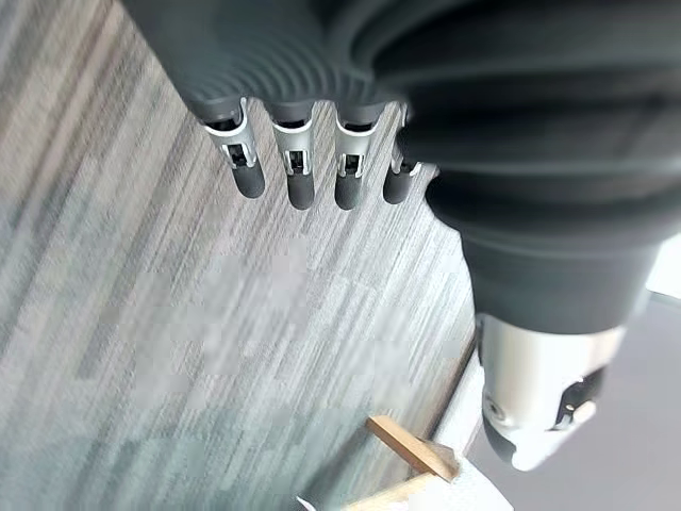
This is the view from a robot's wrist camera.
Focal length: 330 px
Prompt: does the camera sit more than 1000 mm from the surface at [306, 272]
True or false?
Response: False.

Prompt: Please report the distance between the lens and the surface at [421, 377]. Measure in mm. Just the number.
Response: 1229

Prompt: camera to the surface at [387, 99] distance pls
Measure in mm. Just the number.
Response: 75

